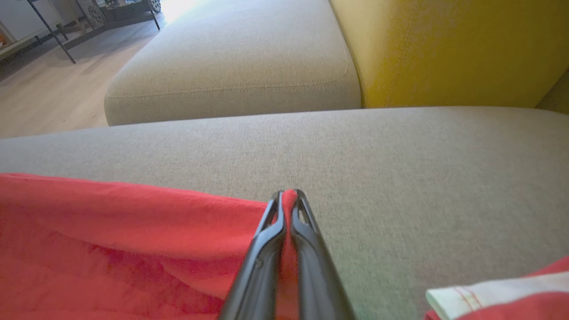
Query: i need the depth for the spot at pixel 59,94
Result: 1241 millimetres
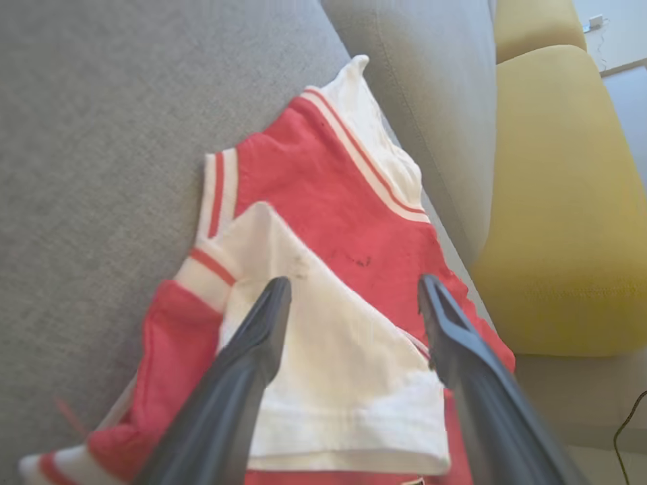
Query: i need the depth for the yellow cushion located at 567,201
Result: 715 millimetres
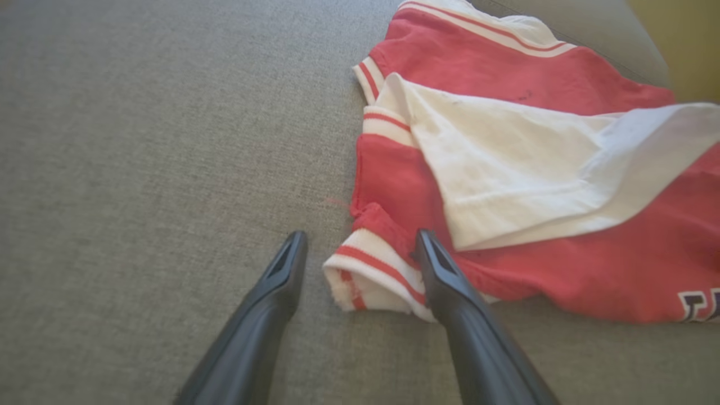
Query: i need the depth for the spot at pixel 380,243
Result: 95 millimetres
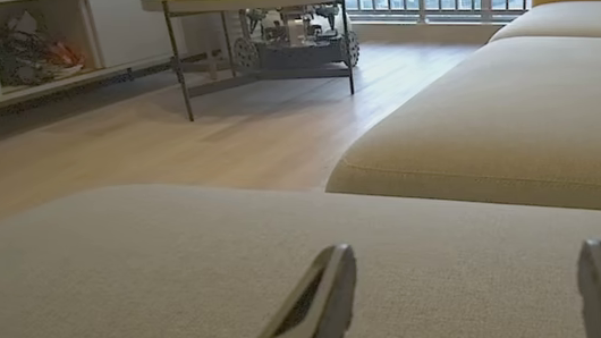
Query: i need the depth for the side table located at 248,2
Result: 2309 millimetres
